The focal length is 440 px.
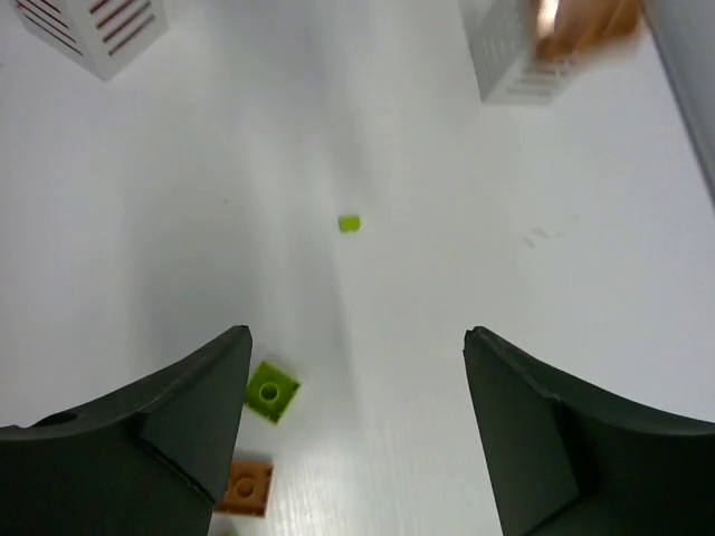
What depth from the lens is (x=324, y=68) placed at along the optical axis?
0.39 metres

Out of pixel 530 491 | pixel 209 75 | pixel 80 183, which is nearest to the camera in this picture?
pixel 530 491

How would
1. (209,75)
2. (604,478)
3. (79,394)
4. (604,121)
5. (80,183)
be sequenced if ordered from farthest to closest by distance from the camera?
(604,121) > (209,75) > (80,183) > (79,394) > (604,478)

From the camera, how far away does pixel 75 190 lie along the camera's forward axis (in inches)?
12.43

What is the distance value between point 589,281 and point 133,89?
0.42 meters

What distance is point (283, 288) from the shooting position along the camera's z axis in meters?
0.33

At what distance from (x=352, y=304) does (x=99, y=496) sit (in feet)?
0.91

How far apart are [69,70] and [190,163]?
11.9cm

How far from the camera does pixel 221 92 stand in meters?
0.36

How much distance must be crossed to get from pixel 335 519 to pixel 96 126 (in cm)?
33.7

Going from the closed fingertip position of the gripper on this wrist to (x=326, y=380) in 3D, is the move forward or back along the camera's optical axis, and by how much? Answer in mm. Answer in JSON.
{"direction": "forward", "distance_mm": 172}

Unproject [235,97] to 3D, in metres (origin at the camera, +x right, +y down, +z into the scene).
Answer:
(-0.109, -0.146, 0.364)

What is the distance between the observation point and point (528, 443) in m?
0.09

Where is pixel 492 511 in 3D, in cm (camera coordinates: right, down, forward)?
(9.4, 17.7, 32.4)

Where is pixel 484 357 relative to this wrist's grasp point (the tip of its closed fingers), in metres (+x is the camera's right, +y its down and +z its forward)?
(0.037, 0.003, -0.023)

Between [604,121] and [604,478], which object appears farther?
[604,121]

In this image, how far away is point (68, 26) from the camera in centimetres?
29.9

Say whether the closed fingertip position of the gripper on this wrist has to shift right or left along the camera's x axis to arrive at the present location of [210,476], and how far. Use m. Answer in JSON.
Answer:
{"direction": "left", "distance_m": 0.036}

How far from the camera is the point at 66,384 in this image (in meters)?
0.28

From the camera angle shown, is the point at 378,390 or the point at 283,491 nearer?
the point at 283,491

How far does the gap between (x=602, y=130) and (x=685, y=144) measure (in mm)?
105

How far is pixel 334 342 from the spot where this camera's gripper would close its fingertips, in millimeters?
184

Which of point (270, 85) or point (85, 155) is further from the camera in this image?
point (270, 85)

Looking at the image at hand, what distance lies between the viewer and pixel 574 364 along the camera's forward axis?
37.1 cm

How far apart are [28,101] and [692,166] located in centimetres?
61.8

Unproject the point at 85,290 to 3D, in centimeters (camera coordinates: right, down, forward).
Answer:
(-19.3, 1.2, 30.0)

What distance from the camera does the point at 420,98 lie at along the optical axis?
1.335 ft
